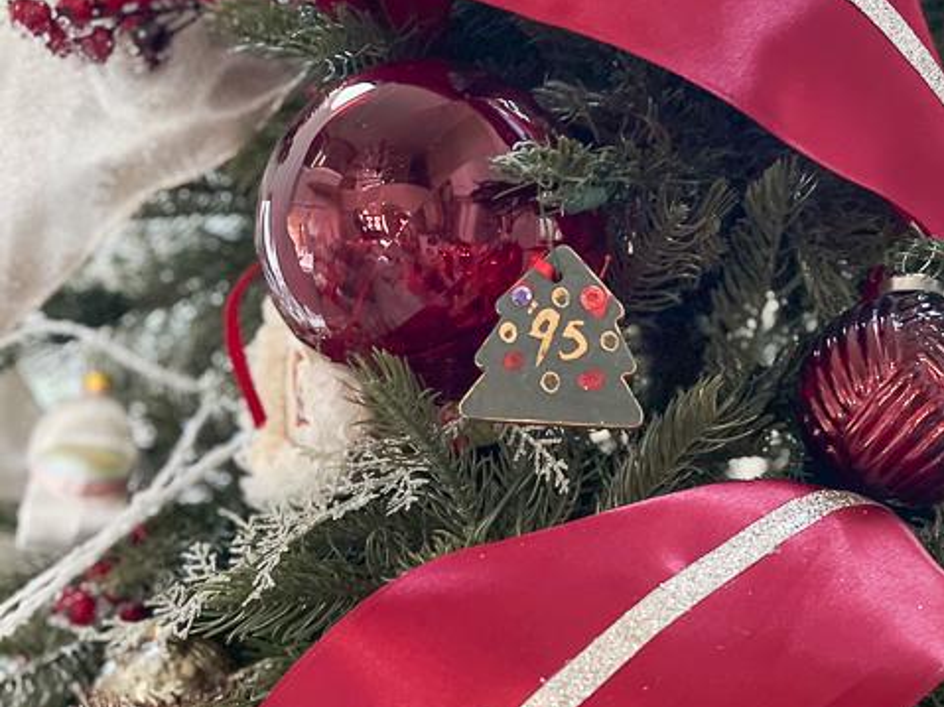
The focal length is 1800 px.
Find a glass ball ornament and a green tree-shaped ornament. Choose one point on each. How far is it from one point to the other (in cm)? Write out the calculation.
Glass ball ornament: at (403, 215), depth: about 57.2 cm
Green tree-shaped ornament: at (556, 353), depth: about 56.8 cm
Difference in the image plane: about 6.6 cm
Depth difference = 57.2 - 56.8 = 0.4 cm
Total distance = sqrt(difference in the image plane^2 + depth difference^2) = sqrt(6.6^2 + 0.4^2) = 6.6 cm
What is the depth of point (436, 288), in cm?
57.6
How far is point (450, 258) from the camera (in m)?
0.574
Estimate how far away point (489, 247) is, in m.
0.576
